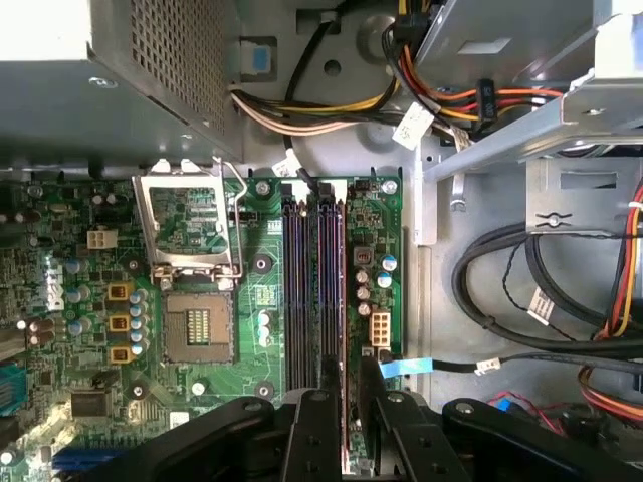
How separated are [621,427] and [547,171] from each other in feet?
0.501

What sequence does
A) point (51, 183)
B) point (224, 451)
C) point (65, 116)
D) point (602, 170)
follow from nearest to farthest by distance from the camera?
point (224, 451) < point (65, 116) < point (602, 170) < point (51, 183)

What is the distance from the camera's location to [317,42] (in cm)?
23.1

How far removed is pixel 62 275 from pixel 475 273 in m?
0.247

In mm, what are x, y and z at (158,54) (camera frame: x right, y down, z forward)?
(-49, -57, 118)

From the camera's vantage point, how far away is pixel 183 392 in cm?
23.4

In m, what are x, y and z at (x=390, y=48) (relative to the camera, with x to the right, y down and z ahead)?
(0.030, -0.086, 0.173)

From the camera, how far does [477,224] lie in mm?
241

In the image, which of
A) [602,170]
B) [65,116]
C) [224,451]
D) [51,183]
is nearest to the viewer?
[224,451]

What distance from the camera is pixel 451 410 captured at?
103 mm

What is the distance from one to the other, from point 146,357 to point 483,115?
0.230m

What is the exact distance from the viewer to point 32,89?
0.102 metres

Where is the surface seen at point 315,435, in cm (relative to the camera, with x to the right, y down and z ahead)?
(-0.1, 4.3, 8.9)

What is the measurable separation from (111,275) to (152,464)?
0.179 m

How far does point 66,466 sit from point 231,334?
123 millimetres

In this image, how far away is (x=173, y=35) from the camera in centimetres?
13.0

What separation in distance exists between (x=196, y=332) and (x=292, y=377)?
0.062m

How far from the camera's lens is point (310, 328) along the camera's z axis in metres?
0.225

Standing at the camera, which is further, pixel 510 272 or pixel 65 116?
pixel 510 272

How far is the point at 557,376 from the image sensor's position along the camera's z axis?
0.795ft

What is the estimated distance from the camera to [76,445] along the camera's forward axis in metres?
0.236

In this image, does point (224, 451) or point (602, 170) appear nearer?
point (224, 451)

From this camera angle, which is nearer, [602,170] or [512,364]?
[602,170]
